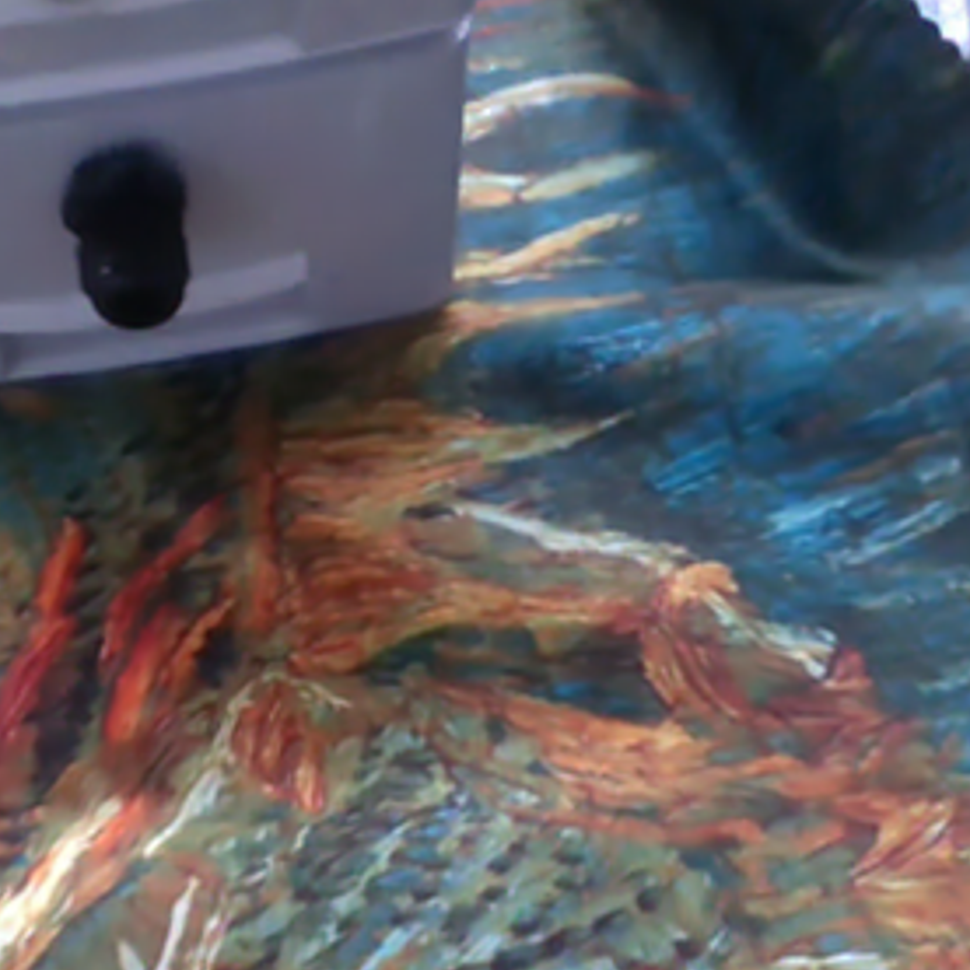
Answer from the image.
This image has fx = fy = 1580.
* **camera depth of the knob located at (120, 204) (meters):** 0.352
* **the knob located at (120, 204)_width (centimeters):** 2.3
